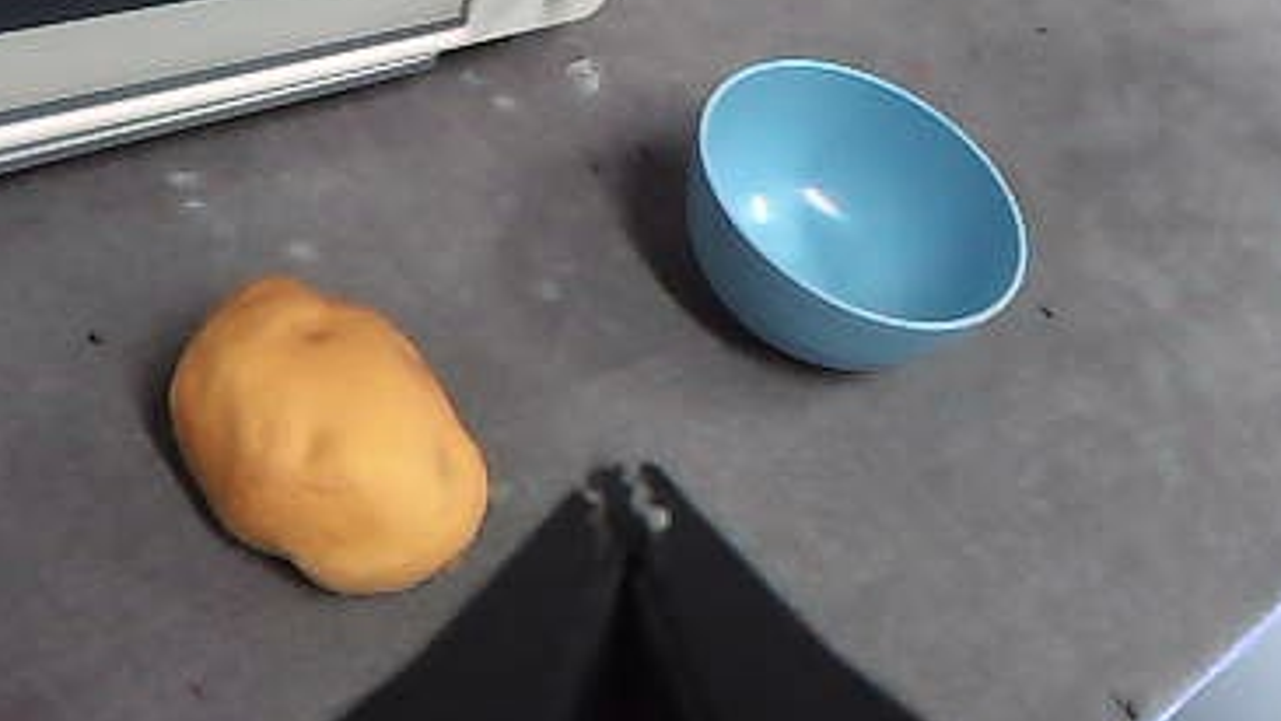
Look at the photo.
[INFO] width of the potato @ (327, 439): 7 cm
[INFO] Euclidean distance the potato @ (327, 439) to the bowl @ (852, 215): 25 cm
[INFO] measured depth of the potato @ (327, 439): 40 cm
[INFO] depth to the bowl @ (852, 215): 58 cm
